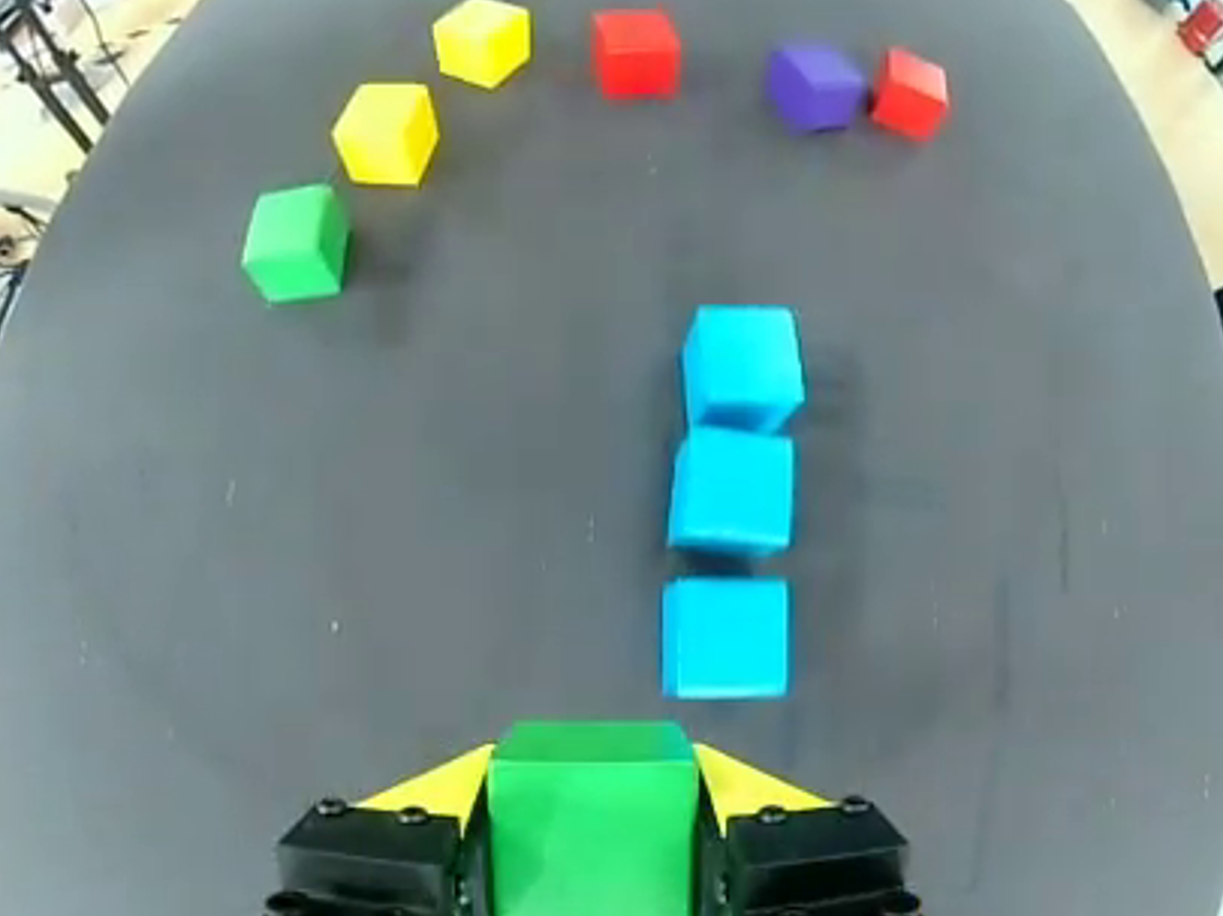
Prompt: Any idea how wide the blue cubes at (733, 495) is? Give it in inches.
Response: The real-world width of the blue cubes at (733, 495) is close to 1.3 inches.

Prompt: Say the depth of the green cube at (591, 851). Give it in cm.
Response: In camera coordinates, the green cube at (591, 851) has a depth of 7.7 centimeters.

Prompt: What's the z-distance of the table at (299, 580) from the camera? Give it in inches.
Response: From the lens, the table at (299, 580) is about 7.4 inches away.

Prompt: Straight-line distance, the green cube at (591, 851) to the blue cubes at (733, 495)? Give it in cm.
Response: The Euclidean distance from the green cube at (591, 851) to the blue cubes at (733, 495) measures 11.2 centimeters.

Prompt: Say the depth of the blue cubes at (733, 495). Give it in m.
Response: Relative to the camera, the blue cubes at (733, 495) sits at a depth of 0.170 meters.

